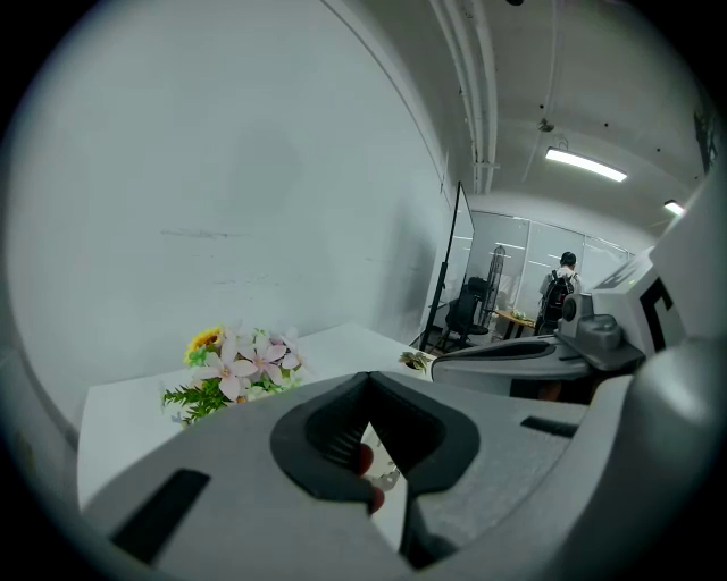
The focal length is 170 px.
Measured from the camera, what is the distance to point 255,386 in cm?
17.7

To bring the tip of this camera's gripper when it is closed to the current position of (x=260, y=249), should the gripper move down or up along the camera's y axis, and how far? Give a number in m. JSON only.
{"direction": "up", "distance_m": 0.168}

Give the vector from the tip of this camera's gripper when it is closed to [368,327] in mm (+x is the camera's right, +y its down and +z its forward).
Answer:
(16, 192, 977)

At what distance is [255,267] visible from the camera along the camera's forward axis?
436 mm

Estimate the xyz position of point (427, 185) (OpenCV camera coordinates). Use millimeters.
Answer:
(590, -981, 1420)

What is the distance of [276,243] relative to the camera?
0.474m

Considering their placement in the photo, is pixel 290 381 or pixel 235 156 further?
pixel 235 156

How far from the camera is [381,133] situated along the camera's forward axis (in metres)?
0.715

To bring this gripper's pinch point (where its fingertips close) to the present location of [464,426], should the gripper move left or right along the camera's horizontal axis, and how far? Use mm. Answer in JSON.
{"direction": "right", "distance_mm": 28}

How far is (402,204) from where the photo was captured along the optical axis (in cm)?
108.6

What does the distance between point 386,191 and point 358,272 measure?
0.501 meters

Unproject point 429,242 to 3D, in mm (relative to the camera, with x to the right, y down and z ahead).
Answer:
(741, -540, 1852)

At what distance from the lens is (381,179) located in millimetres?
821

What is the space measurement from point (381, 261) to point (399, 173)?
1.932ft

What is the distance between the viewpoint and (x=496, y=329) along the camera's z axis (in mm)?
2750

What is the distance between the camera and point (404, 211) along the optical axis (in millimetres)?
1139

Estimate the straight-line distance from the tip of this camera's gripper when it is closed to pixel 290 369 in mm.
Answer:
165

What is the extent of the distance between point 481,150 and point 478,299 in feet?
6.524

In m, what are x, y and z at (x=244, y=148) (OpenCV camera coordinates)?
(-0.309, -0.365, 0.312)

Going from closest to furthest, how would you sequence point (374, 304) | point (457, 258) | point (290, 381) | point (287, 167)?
point (290, 381), point (287, 167), point (374, 304), point (457, 258)

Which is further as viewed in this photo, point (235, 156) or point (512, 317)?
point (512, 317)

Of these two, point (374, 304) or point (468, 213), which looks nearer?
point (374, 304)

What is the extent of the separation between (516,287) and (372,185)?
317.0cm

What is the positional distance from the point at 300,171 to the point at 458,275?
159.9cm

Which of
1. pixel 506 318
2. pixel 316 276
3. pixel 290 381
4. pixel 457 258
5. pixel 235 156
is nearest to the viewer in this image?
pixel 290 381

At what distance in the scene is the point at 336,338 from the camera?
0.621 metres

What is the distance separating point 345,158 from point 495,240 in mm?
3232
